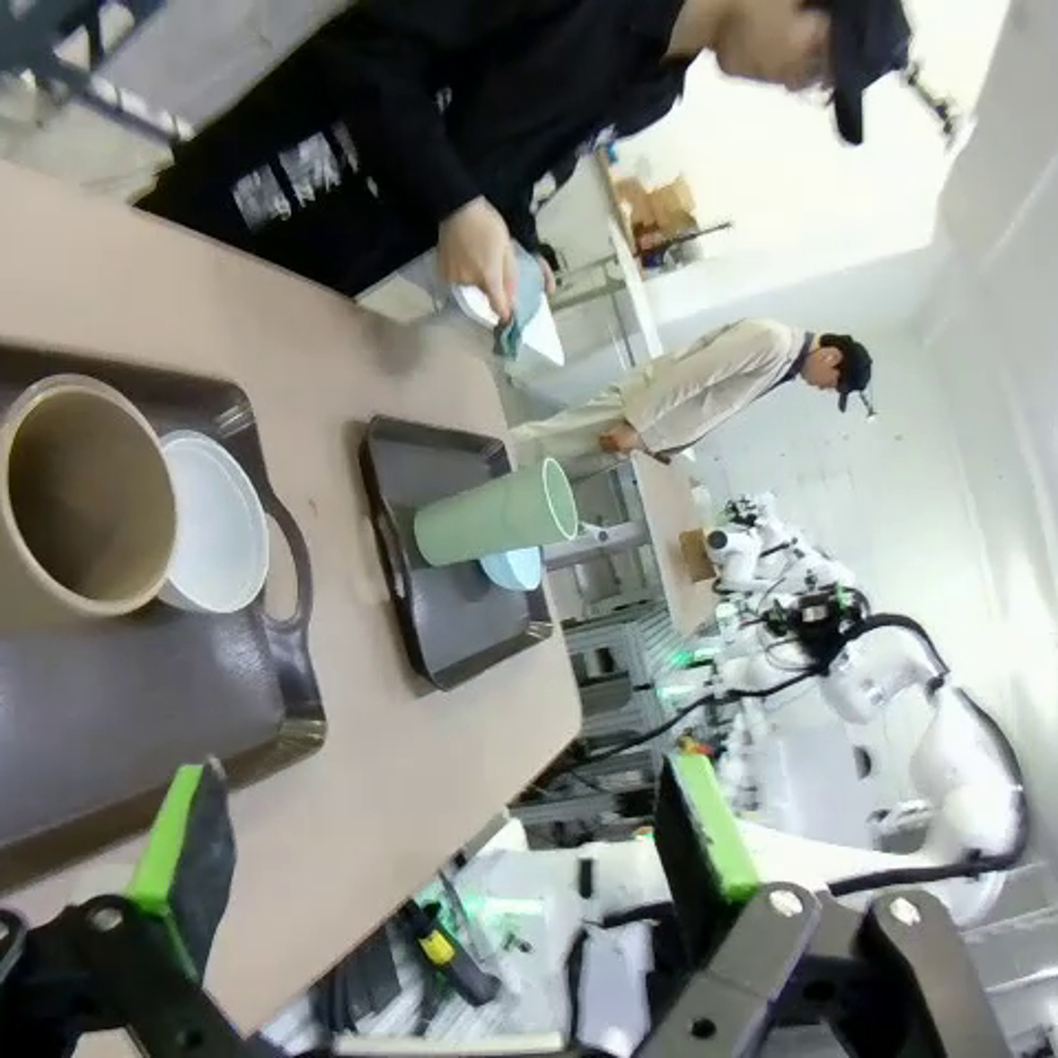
Prompt: Would a robot be mistaken if it reported that the green tumbler @ (523, 508) appears left of the beige tumbler @ (47, 530) in the camera image?
[A] yes
[B] no
Response: A

Prompt: If this image were mirrored left-to-right, would the beige tumbler @ (47, 530) then be to the left or right of the green tumbler @ (523, 508)?
[A] right
[B] left
Response: A

